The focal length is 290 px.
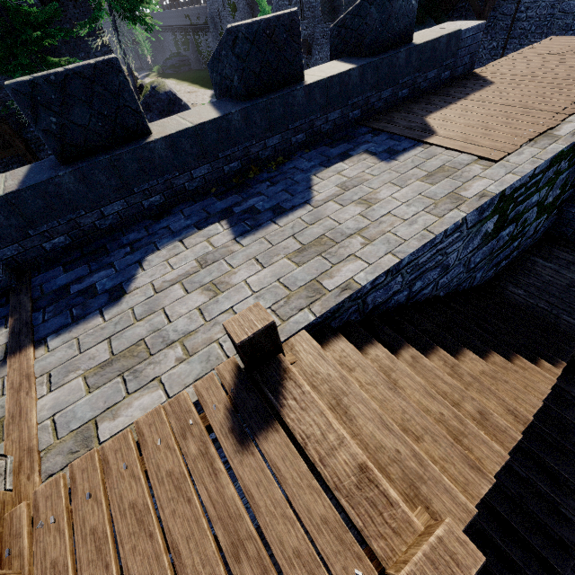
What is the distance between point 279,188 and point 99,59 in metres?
2.87

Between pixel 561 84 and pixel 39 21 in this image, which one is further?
pixel 39 21

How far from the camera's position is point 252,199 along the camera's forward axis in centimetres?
480

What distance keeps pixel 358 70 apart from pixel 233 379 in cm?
620

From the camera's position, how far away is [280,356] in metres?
2.50

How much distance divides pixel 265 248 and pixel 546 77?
794 centimetres

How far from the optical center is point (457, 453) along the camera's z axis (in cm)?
216

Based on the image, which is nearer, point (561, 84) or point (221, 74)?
point (221, 74)

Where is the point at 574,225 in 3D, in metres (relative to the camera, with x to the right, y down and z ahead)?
(6.68, -1.45, 6.69)

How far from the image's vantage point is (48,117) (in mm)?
3713

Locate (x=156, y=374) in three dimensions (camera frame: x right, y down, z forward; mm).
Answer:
(-1264, 838, 2779)

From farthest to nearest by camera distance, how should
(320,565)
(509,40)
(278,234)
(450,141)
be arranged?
(509,40)
(450,141)
(278,234)
(320,565)

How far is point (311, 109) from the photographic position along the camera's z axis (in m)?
5.48

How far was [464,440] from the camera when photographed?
2.39 metres

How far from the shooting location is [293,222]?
4.15m

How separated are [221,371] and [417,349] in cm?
229

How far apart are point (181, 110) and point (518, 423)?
2539 centimetres

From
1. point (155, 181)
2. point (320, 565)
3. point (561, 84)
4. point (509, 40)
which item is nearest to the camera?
point (320, 565)

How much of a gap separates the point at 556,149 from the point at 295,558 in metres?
6.23

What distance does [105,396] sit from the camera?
268 cm

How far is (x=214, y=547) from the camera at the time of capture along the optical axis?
5.67 feet

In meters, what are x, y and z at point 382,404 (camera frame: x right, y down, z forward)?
(0.82, 1.01, 2.47)

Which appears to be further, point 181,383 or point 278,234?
point 278,234
